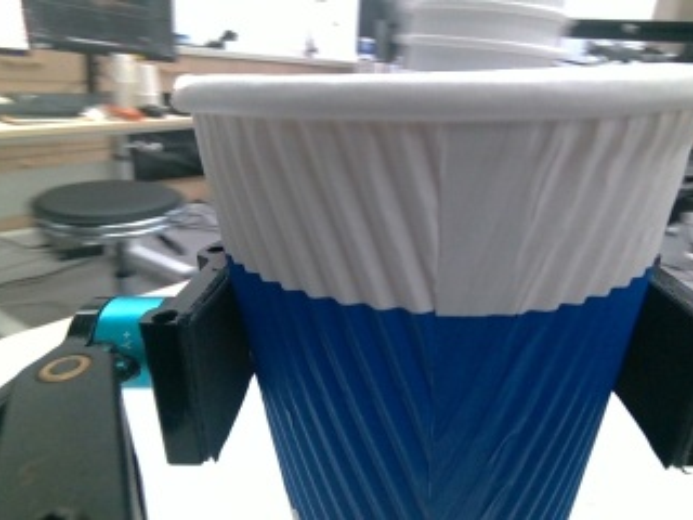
Find the distance between the cup at pixel [440, 315] and the camera. Roughly is fine. Say it as you would aloud.
Six centimetres.
What's the camera depth reading for the surface at [14, 278]? Roughly is fine. Say it as you would aloud.
One hundred eighty-two centimetres.
Q: distance between the cup at pixel [440, 315] and the surface at [146, 211]? Roughly is fine. Say it as you would aloud.
One hundred ten centimetres.
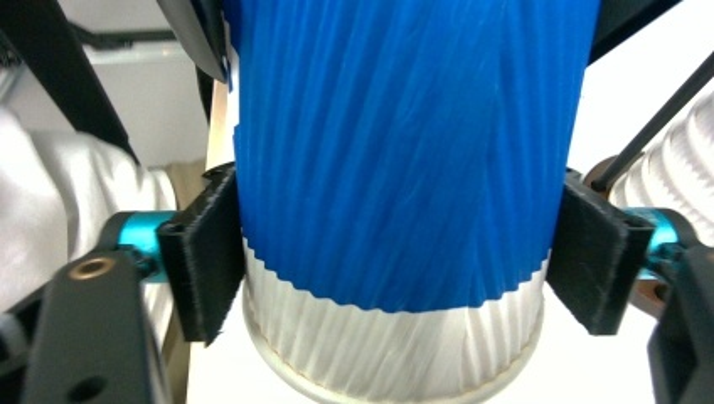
Find the distance between the surface at [223, 152] and the camera. Roughly is fine. Say it as you would aloud.
Twenty-four centimetres.
What's the camera depth reading for the surface at [213, 132]? Roughly is fine. Say it as you would aloud.
Twenty-five centimetres.
Q: distance between the surface at [111, 175] and the surface at [103, 260]? Roughly is fine. Say it as you would aloud.
Twenty-eight centimetres.
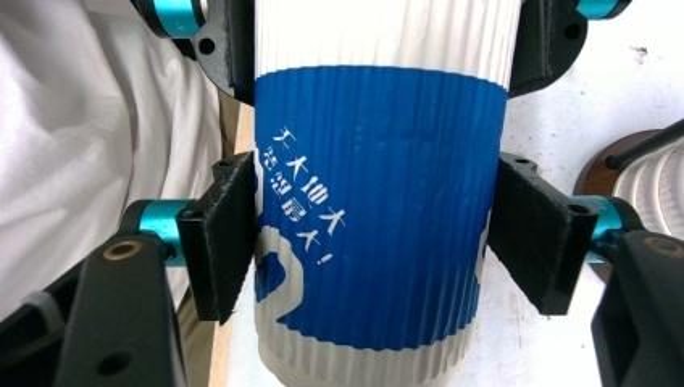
Find the distance between the ribbed blue wall at pixel [379, 200] and the camera. Roughly is fine. Say it as you would aloud.
Six centimetres.
What's the camera depth reading for the surface at [436, 87]? Roughly is fine. Say it as you would aloud.
Six centimetres.
Q: distance between the ribbed blue wall at pixel [379, 200] and the surface at [131, 268]? Roughly is fine. Say it as you would aloud.
Five centimetres.
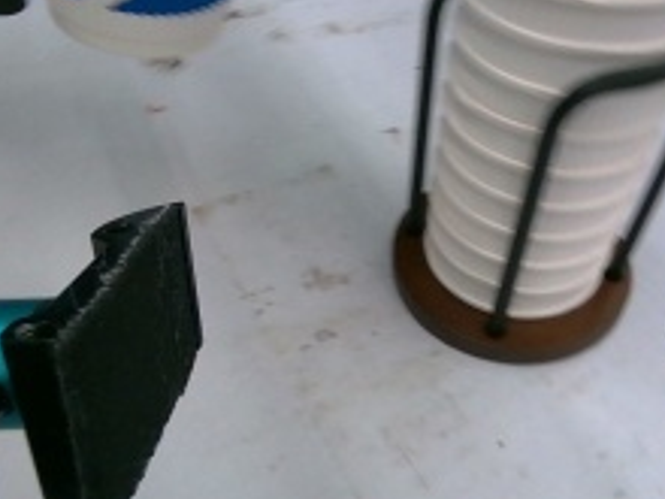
Find the distance between the surface at [37, 173] and the camera. Roughly is fine. Say it as you would aloud.
Thirty-five centimetres.
What's the camera depth reading for the surface at [436, 464]? Roughly is fine. Say it as you would aloud.
Twenty-three centimetres.
Q: distance between the surface at [454, 34] and the surface at [436, 464]? Roughly is fine. Say it as you would aloud.
Fifteen centimetres.
